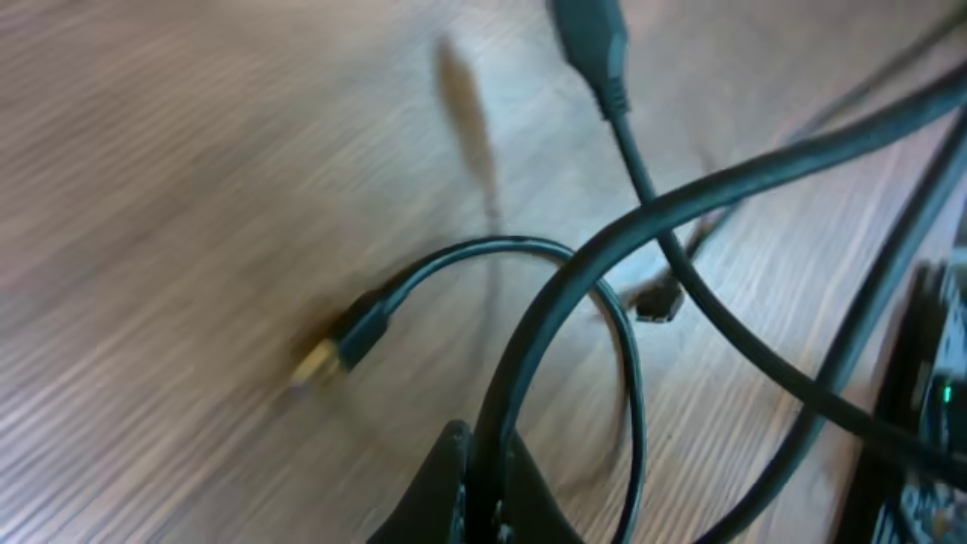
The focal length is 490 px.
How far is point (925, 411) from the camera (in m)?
0.361
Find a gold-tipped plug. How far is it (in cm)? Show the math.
Location: (321, 367)
Opposite edges: (295, 371), (338, 356)
Apparent span = √((338 - 295)² + (371 - 356)²) = 46 px
Real span ≈ 1.2 cm
Depth = focal length × real span / apparent span = 490 × 1.2 / 46 = 12.8 cm
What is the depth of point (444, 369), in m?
0.163
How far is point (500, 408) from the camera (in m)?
0.085
